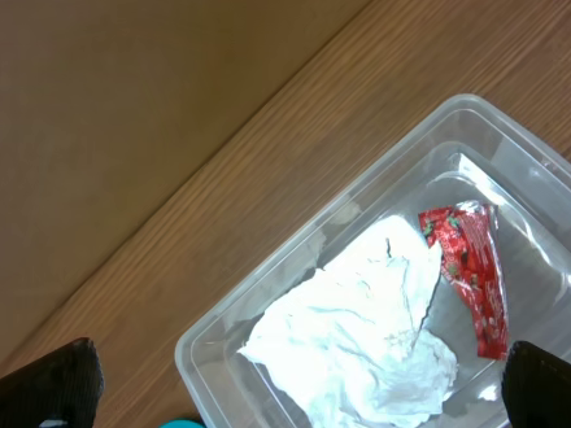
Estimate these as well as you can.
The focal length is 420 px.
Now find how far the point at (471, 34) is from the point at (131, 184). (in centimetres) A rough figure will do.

~39 cm

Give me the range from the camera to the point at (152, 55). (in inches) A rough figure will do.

~14 in

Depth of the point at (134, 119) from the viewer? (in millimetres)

~386 mm

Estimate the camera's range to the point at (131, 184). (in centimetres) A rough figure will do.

~45 cm

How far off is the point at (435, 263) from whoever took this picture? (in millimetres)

~371 mm

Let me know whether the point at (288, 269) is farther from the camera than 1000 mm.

No

